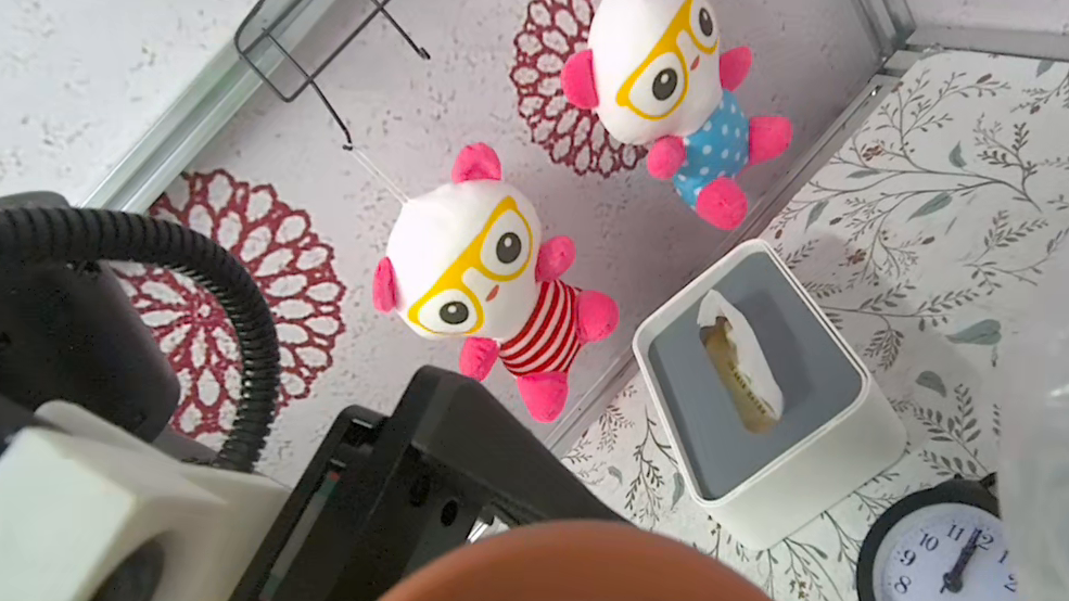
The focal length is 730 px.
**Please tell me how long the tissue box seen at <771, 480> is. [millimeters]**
188 millimeters

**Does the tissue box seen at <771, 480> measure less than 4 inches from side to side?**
no

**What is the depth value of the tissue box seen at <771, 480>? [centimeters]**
42.3 centimeters

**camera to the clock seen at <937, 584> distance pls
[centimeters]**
35.7 centimeters

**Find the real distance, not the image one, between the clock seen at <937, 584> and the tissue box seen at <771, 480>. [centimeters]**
9.9 centimeters

